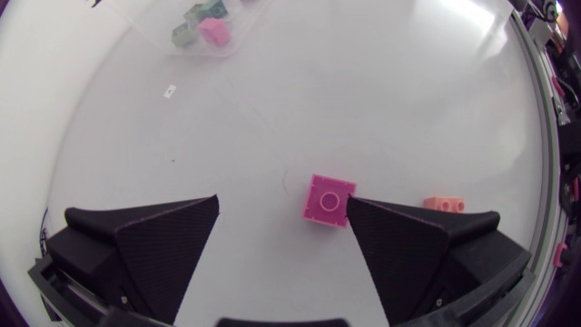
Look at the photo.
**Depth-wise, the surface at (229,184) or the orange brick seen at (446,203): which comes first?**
the orange brick seen at (446,203)

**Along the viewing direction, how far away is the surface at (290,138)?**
17.5 centimeters

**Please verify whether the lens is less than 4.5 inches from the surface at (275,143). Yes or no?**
no

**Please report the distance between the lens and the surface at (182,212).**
7.1 centimeters

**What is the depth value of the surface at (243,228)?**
15.9 centimeters

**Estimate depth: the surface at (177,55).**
25.3 centimeters

